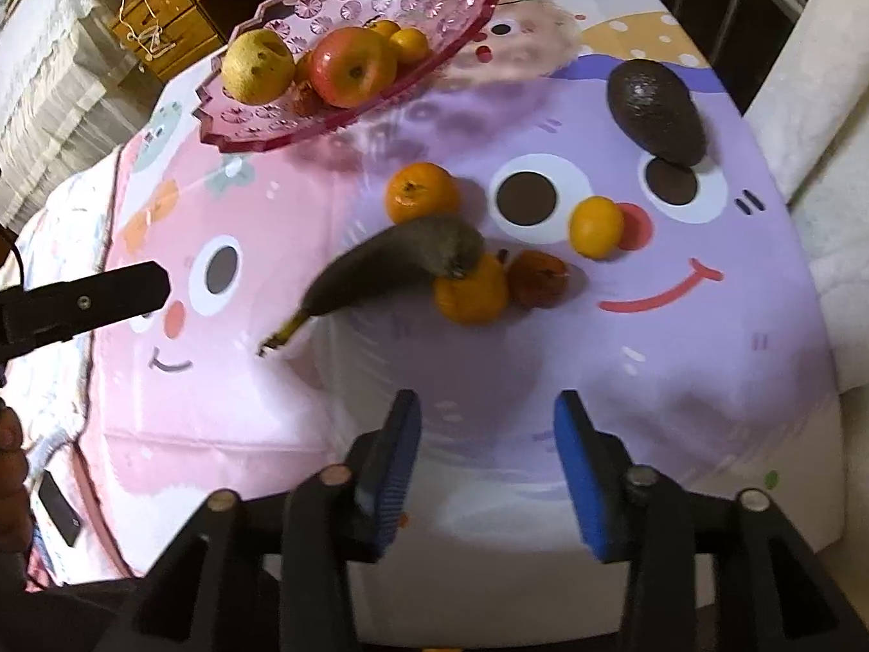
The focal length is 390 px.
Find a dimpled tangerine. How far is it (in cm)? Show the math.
Pixel: (472, 292)
Edges: (441, 313), (507, 278)
Span in pixels = √((507 − 441)² + (313 − 278)²) = 75 px
True span ≈ 3.9 cm
Distance from the camera = focal length × true span / span in pixels = 390 × 3.9 / 75 = 20.3 cm
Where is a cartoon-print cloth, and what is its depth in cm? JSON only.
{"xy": [677, 344], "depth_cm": 21.0}
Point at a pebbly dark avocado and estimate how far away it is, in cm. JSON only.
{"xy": [657, 110], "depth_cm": 20.5}
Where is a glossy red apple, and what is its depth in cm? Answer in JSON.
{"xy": [350, 69], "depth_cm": 24.0}
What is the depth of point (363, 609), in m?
0.187
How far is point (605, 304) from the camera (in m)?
0.222
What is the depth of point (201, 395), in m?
0.241
